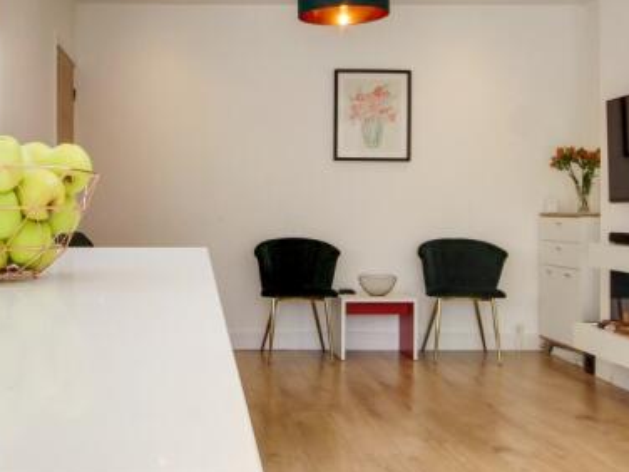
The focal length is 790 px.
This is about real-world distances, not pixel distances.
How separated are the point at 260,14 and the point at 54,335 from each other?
207 inches

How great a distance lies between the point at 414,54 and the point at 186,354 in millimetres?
5451

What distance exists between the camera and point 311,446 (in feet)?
11.3

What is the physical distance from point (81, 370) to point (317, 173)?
5.27 metres

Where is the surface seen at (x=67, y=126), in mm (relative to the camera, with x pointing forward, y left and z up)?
(4925, 1627, 719)

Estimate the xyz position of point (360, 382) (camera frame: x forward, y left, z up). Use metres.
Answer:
(4.73, -0.23, -0.84)

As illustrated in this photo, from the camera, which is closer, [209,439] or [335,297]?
[209,439]

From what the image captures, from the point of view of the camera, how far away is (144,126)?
5513 mm

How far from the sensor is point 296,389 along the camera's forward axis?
450cm

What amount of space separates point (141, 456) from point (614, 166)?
464 cm

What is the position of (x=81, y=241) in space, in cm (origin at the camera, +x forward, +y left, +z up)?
(415, 129, -3)

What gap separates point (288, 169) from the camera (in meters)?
5.69

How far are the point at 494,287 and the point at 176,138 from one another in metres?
2.47

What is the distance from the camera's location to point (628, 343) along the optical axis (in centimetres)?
434

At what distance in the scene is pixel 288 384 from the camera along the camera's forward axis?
4.62m

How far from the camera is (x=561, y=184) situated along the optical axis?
5956mm

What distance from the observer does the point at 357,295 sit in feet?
17.9

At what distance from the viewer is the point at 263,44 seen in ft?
18.4

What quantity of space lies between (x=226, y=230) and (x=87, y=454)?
5349 mm
